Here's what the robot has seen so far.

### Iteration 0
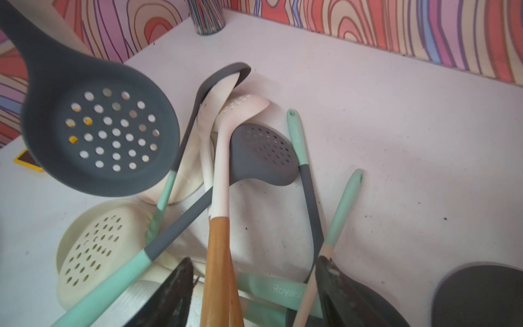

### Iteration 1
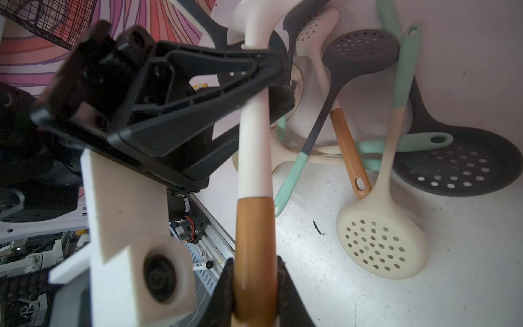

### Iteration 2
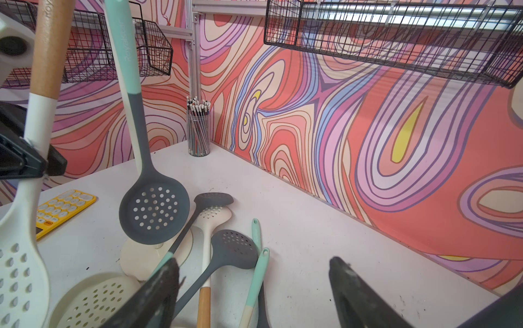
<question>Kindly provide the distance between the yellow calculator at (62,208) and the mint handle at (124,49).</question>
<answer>45.7 cm</answer>
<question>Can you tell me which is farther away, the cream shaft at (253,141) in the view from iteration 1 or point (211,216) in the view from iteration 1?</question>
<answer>point (211,216) in the view from iteration 1</answer>
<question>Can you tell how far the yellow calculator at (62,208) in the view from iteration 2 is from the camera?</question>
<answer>43.2 cm</answer>
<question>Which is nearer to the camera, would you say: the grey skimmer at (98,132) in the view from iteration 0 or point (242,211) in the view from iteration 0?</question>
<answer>the grey skimmer at (98,132) in the view from iteration 0</answer>
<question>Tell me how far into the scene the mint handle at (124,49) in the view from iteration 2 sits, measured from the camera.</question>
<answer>18.1 cm</answer>
